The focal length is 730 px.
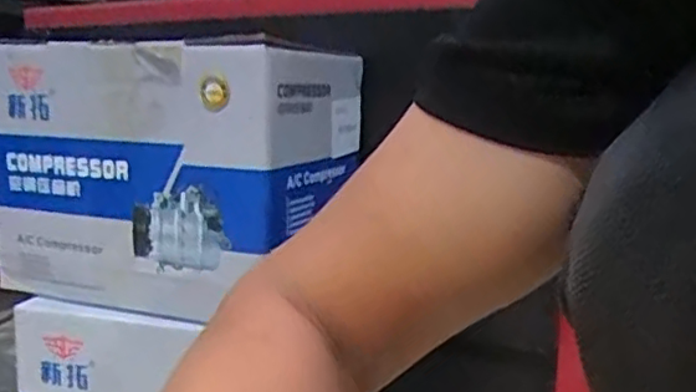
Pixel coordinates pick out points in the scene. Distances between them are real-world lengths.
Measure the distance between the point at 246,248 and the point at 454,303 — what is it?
1.016ft

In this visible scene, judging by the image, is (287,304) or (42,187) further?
(42,187)

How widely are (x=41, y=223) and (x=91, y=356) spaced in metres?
0.12

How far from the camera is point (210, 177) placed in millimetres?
563

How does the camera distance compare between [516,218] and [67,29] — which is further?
[67,29]

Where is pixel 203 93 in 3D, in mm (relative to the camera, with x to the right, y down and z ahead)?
(-108, -76, 548)

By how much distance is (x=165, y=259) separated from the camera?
0.59m

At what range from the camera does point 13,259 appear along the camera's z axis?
2.099 feet

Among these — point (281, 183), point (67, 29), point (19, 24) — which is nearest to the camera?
point (281, 183)

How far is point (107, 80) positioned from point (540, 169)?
421mm

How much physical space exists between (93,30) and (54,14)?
67mm

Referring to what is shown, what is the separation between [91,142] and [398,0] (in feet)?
1.26

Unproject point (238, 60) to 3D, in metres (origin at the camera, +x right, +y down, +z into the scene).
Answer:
(-0.082, -0.100, 0.546)

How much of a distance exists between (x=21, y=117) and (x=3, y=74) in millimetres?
52

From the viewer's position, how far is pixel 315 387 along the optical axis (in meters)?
0.28

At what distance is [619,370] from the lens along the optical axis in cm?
19.9

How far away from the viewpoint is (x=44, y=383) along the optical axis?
0.61m

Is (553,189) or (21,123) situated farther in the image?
(21,123)

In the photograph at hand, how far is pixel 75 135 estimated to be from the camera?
1.964 feet

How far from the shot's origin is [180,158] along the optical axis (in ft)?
1.86

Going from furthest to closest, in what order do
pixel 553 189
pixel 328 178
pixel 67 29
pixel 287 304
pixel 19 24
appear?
pixel 19 24 > pixel 67 29 > pixel 328 178 > pixel 287 304 > pixel 553 189

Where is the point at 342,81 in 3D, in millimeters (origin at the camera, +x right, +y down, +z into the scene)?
(-5, -103, 663)

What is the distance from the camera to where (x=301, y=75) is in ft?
1.92
